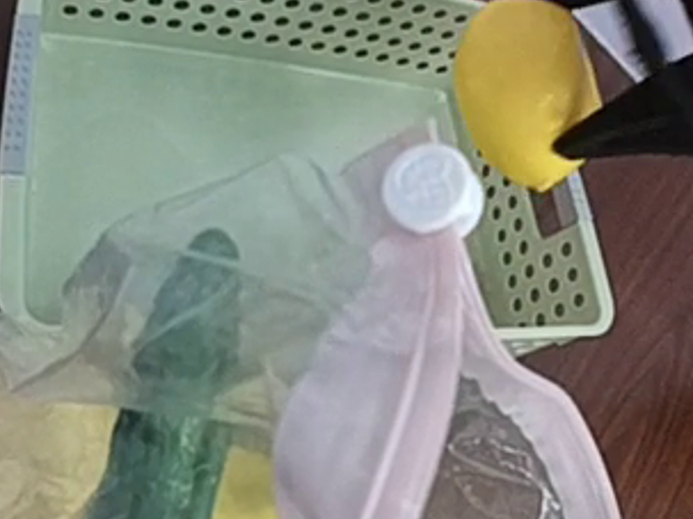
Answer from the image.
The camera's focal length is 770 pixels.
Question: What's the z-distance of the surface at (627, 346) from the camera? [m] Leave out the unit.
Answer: 0.495

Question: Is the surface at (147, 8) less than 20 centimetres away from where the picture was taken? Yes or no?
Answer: no

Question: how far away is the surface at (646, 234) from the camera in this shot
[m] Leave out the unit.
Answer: 0.551

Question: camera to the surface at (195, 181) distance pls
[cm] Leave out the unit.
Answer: 40.0

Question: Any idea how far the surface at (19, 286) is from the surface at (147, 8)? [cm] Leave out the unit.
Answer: 19.8

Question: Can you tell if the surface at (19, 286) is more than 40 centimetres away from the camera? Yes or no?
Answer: no

